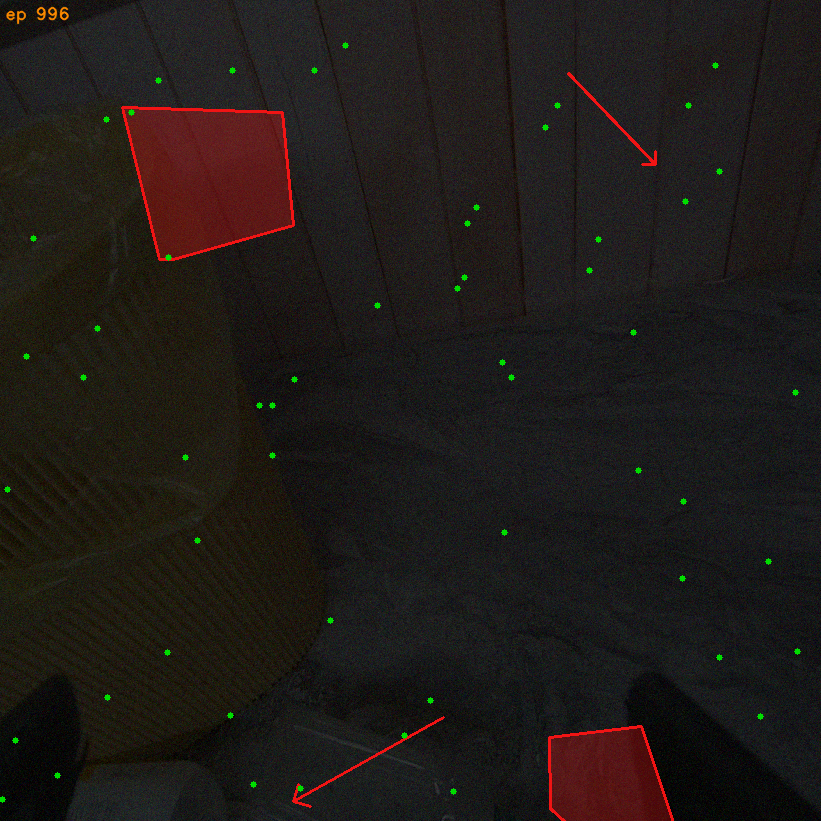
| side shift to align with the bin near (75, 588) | left 4.6 inches |
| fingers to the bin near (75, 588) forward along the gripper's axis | 4.2 inches |
